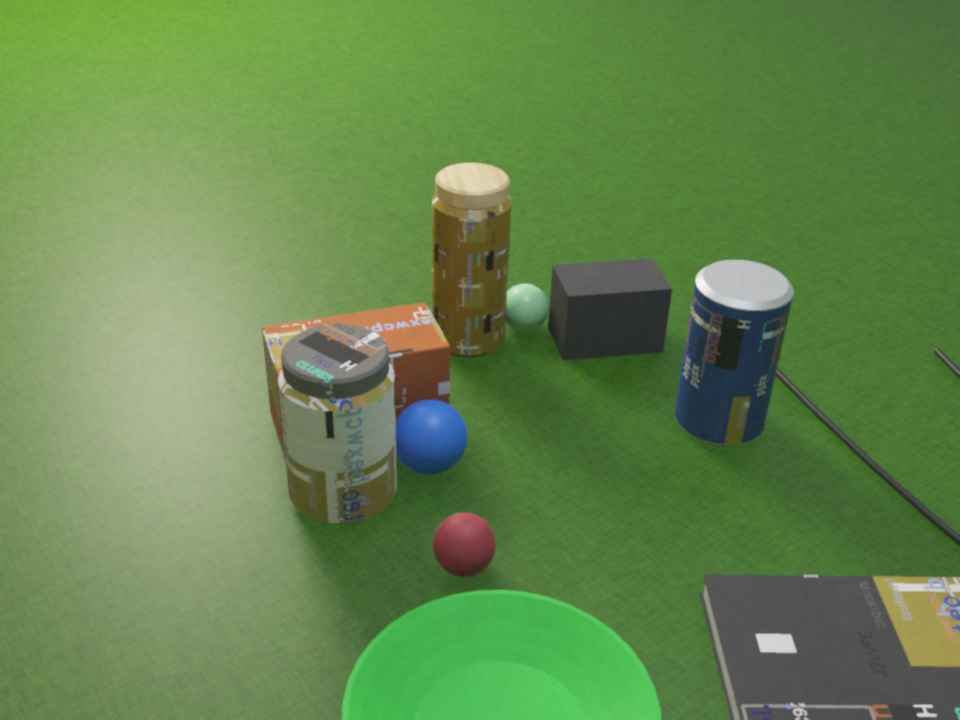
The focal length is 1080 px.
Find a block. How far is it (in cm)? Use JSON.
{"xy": [608, 308], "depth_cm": 84.7}
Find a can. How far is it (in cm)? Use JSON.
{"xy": [732, 351], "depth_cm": 73.0}
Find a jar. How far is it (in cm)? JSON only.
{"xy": [471, 257], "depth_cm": 81.0}
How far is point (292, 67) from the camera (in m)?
1.436
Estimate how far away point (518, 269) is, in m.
0.991
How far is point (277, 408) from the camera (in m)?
0.742
